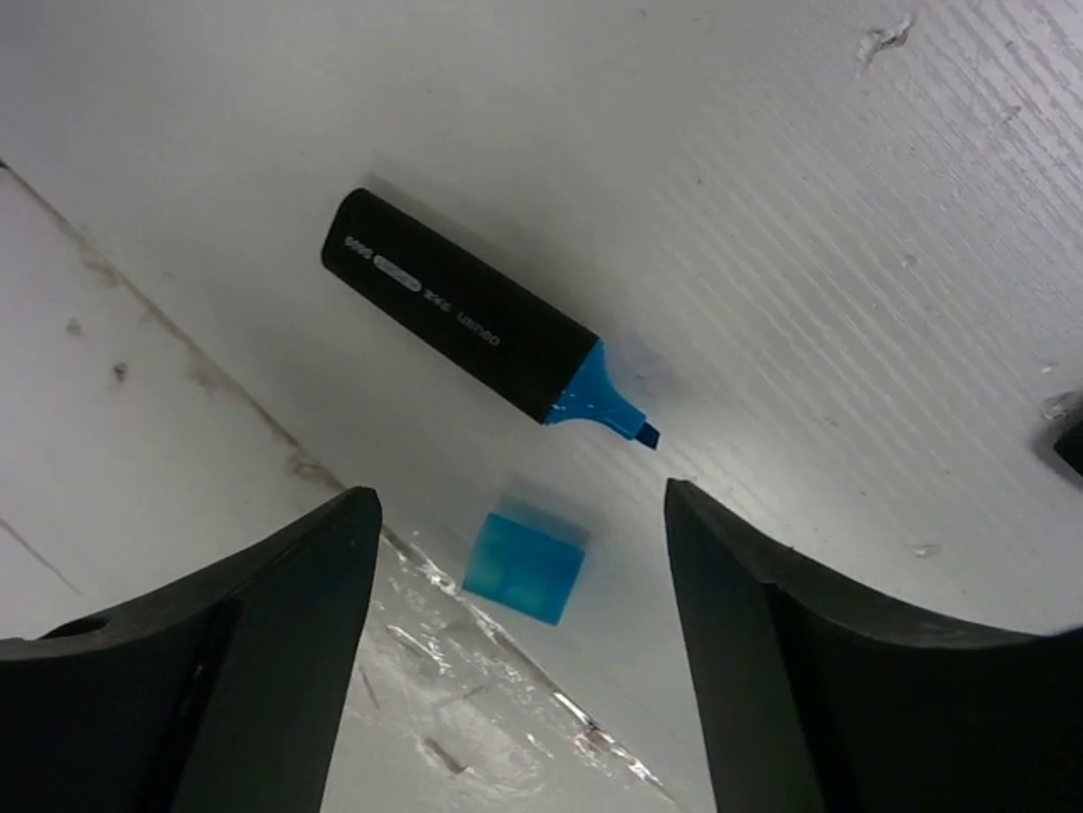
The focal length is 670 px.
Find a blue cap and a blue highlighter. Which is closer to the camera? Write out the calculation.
Blue cap: at (527, 571), depth ≈ 19.2 cm
Blue highlighter: at (459, 331), depth ≈ 16.6 cm
Compare the depths: 16.6 < 19.2
Closer: blue highlighter
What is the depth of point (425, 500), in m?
0.204
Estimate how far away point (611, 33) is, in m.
0.147
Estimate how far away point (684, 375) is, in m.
0.170
